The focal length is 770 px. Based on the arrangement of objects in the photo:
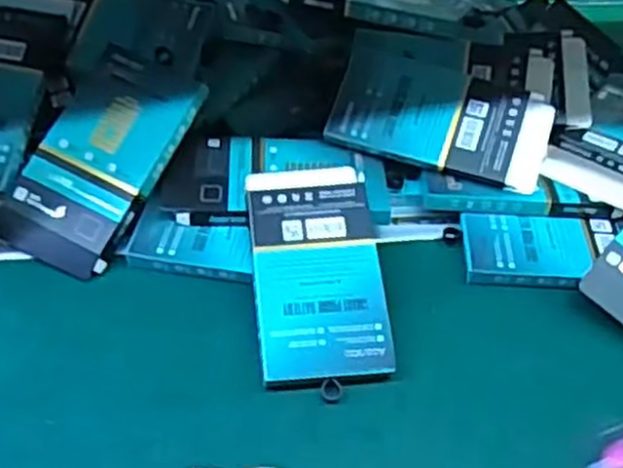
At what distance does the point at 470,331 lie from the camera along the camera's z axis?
48.4 centimetres

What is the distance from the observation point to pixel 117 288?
1.636ft

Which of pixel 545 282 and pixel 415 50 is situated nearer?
pixel 545 282

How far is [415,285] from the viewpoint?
50.5cm

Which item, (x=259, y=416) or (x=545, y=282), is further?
(x=545, y=282)

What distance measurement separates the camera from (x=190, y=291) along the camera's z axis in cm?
49.7

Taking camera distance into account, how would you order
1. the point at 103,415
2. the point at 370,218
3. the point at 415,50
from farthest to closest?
the point at 415,50 > the point at 370,218 > the point at 103,415

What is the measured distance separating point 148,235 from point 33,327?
9.1 cm

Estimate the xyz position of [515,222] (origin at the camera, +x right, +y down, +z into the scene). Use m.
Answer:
(0.144, -0.008, 0.536)

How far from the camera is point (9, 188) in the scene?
0.52m

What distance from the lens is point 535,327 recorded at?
491 millimetres

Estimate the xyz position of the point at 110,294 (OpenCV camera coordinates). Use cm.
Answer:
(-12.8, 3.9, 49.4)

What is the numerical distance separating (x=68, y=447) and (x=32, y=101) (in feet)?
0.81

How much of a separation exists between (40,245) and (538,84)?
14.69 inches

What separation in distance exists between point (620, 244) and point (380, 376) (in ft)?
0.62

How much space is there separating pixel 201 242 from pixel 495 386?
0.21m

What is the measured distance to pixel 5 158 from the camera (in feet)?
1.72

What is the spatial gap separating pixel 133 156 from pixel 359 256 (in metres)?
0.16

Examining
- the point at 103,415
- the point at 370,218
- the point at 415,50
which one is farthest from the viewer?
the point at 415,50

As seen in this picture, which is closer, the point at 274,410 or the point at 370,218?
the point at 274,410

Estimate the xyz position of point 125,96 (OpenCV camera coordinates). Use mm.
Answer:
(-124, -91, 524)

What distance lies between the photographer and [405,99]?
559 mm

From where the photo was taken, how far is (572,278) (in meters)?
0.50
